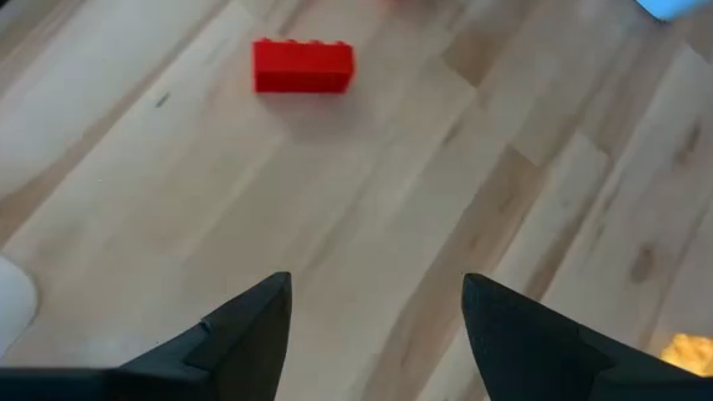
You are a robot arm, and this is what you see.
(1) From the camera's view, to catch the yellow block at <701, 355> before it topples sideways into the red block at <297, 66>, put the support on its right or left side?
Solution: left
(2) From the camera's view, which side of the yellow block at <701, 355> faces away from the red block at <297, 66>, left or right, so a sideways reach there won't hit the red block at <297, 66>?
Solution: right
